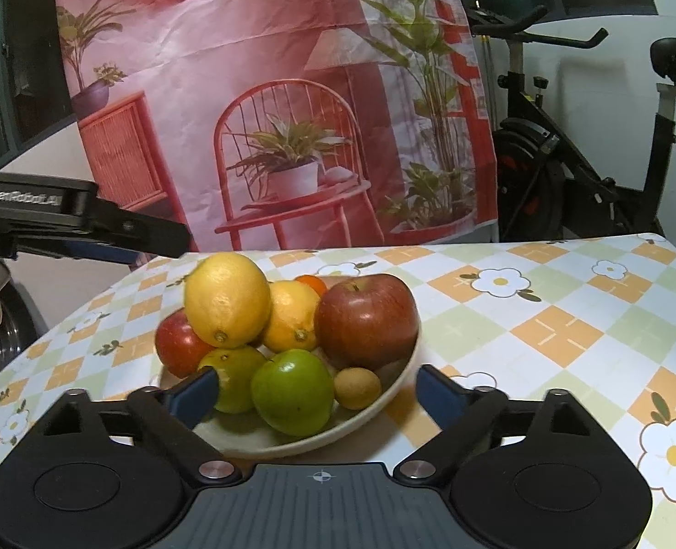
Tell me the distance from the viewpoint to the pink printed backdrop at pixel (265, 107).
32.1 in.
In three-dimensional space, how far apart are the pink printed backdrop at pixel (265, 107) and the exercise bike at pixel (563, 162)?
37.6 in.
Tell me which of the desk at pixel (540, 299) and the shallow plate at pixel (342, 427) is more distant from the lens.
The desk.
